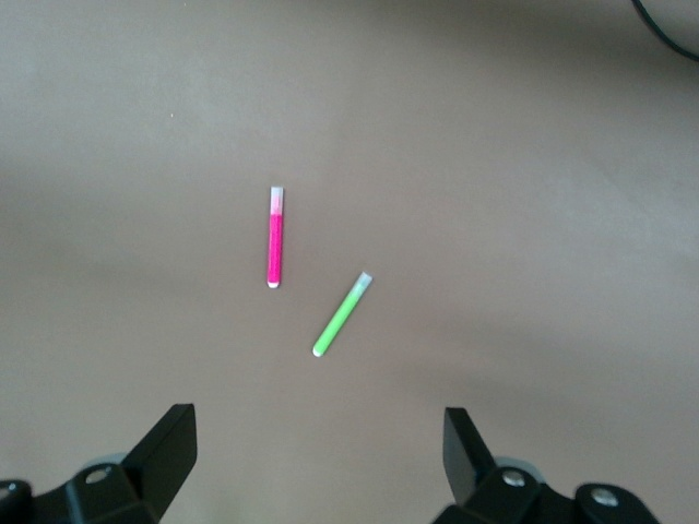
Q: Depth estimate for the surface at (463, 142), please. (in centimeters) Leave out the unit.
A: 53.6
Q: Measure the straight-line distance from the surface at (31, 241) to the surface at (575, 203). (in centimeters) Leave out the unit.
A: 73.7
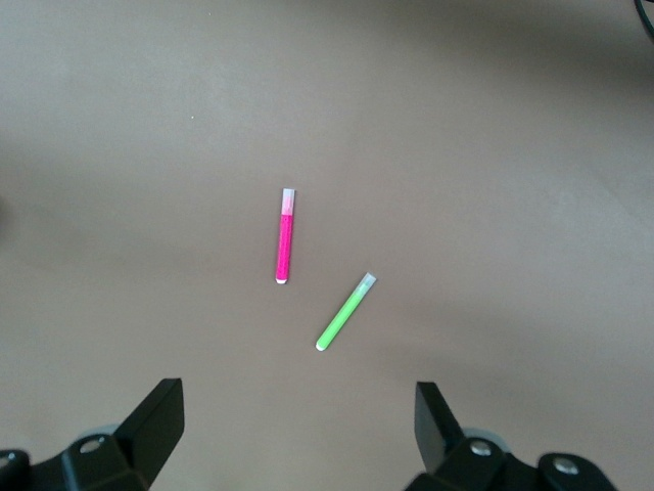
Q: Depth estimate for the surface at (570, 356), please. (in centimeters) Leave out the unit.
A: 54.7
Q: Measure the straight-line distance from the surface at (561, 471) to the surface at (92, 351). (in centimeters) Leave out the unit.
A: 67.0
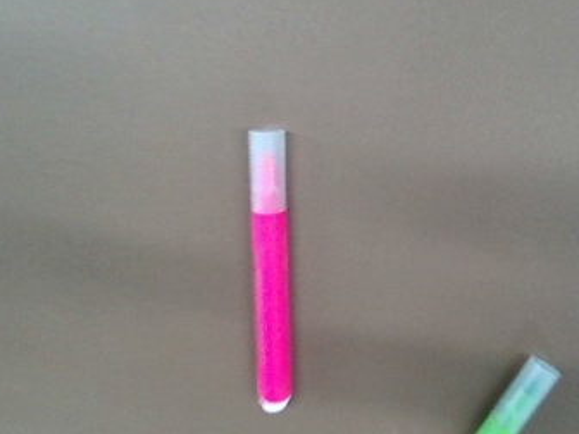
Q: Depth estimate for the surface at (164, 236), please. (in centimeters) Leave out the unit.
A: 31.1
Q: Measure the straight-line distance from the surface at (459, 272) to the surface at (371, 183). (in centimeters) Leave out the unit.
A: 5.7
